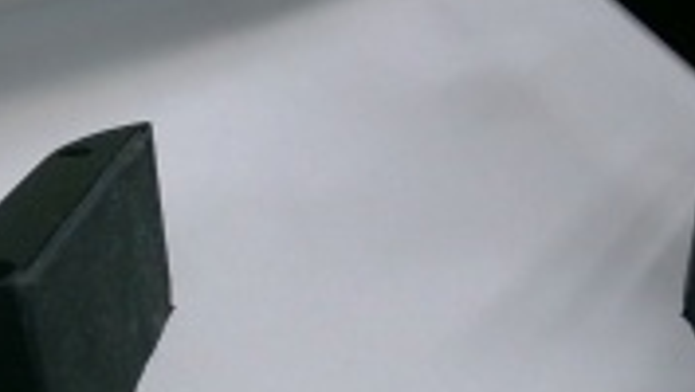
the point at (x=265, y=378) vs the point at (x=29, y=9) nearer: The point at (x=265, y=378).
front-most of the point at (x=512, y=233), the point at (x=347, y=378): The point at (x=347, y=378).
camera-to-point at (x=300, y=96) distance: 35 cm.
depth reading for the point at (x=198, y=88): 33 cm.
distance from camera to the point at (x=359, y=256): 31 cm.
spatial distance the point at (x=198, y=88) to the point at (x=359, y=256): 9 cm.
